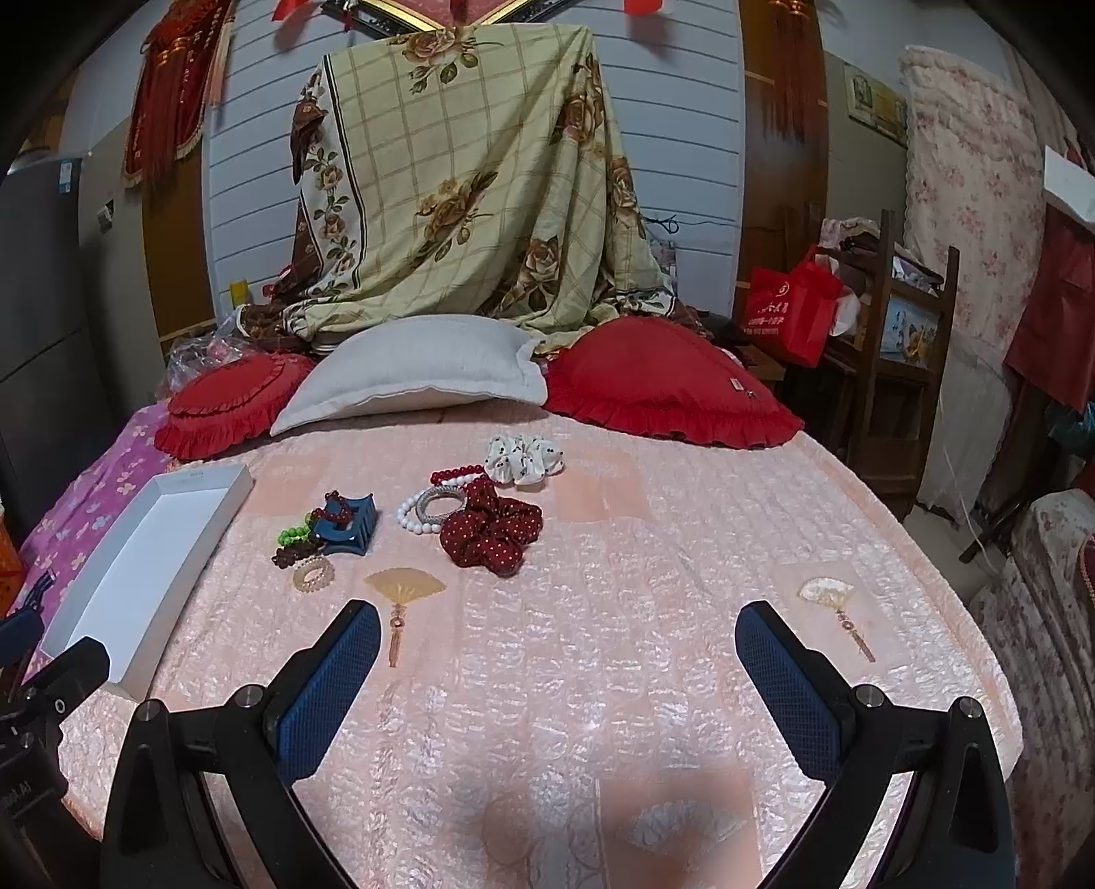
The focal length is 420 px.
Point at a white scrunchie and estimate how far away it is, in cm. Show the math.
Location: (522, 461)
Opposite edges: (484, 460), (562, 460)
Size in the image = 562 - 484 = 78 px
True size ~ 8.7 cm
Distance = focal length * true size / size in the image = 420 * 8.7 / 78 = 46.8 cm
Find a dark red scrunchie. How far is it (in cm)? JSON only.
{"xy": [492, 532], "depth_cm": 37.1}
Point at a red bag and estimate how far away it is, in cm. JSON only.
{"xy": [788, 310], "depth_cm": 97.5}
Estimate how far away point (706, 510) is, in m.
0.434
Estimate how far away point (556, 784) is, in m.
0.210
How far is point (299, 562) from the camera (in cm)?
36.2
